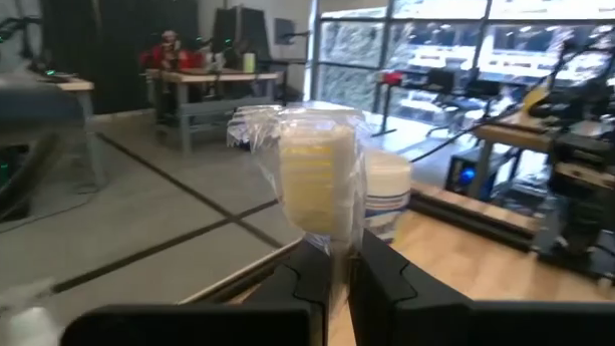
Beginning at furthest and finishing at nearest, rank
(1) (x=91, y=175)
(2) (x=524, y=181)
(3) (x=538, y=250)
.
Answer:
(1) (x=91, y=175) → (2) (x=524, y=181) → (3) (x=538, y=250)

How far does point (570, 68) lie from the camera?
2.799m

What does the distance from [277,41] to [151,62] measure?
1.790m

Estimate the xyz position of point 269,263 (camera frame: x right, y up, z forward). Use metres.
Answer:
(-0.063, -0.148, 0.531)

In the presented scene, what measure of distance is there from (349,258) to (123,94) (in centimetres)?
521.1

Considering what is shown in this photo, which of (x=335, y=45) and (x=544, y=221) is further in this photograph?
(x=335, y=45)

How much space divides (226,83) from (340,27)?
2.368m

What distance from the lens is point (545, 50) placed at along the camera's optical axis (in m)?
3.622

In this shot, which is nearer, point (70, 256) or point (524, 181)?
point (70, 256)

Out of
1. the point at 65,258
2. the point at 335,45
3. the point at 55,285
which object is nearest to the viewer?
the point at 55,285

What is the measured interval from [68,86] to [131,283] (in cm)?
158.4

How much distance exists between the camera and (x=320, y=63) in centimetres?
551.8

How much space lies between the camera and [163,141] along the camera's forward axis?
406.5 centimetres

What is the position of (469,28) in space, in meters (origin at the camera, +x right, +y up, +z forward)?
(2.015, 1.802, 4.043)

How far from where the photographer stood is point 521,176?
106.01 inches

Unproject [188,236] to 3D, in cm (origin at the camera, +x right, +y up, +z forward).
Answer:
(-80.4, -42.6, 217.8)

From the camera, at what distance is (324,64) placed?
17.944ft

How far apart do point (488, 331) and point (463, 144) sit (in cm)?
452.9

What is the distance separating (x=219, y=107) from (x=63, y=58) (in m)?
2.060

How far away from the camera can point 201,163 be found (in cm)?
347.0

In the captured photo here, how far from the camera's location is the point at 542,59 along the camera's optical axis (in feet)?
11.960

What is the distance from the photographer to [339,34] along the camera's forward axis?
5.175 m
